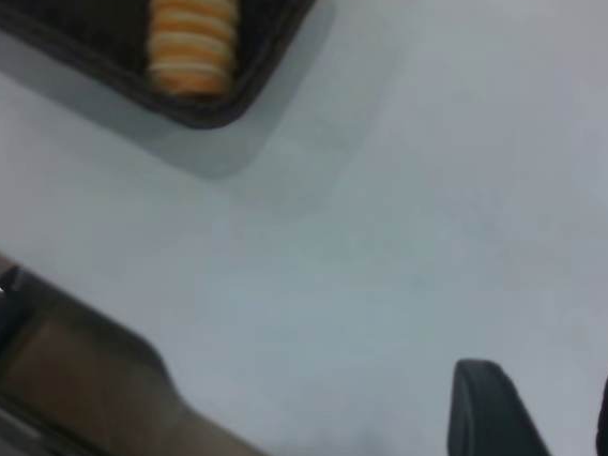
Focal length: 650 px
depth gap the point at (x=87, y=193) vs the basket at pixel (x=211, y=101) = 7 cm.
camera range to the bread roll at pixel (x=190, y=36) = 45 cm.
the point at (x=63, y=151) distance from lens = 49 cm.
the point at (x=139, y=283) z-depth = 47 cm.
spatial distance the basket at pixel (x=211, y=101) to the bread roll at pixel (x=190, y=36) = 7 cm.
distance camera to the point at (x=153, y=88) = 40 cm.
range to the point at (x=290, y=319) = 47 cm.
